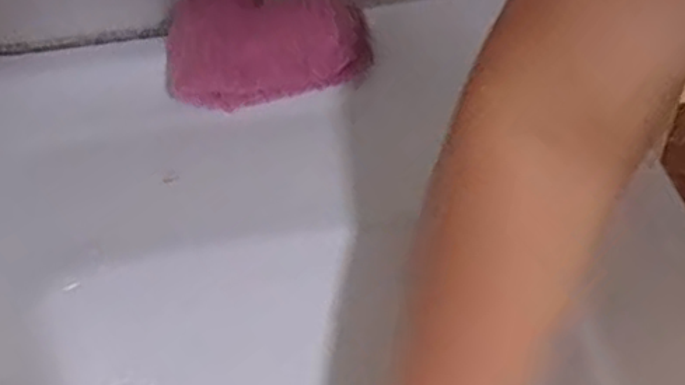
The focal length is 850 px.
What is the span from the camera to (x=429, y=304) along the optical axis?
392 mm

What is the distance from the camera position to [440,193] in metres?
0.38

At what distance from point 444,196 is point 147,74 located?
0.25m

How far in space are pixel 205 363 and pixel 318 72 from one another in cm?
19.3

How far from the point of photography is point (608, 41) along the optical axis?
12.44 inches

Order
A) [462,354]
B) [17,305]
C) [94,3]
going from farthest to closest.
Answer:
[94,3], [17,305], [462,354]

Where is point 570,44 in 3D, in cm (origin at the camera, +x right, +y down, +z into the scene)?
(8.8, -5.8, 32.6)

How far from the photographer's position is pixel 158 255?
49.0cm

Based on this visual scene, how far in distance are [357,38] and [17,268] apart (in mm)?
250

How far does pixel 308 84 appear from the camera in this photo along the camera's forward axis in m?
0.54

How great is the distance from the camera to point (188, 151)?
523mm

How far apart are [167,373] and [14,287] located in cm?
9.8

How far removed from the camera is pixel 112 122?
52.9 cm

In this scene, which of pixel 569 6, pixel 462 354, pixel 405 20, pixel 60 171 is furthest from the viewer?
pixel 405 20

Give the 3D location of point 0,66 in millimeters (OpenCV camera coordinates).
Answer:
(-216, -80, 523)

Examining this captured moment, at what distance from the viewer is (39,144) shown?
0.51m

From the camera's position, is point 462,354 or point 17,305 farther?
point 17,305

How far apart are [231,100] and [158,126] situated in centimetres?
5.0

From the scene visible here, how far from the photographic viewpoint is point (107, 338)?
0.48 meters

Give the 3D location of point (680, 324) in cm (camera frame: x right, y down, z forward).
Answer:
(15.5, 6.0, 40.1)

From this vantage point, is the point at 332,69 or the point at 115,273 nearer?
the point at 115,273
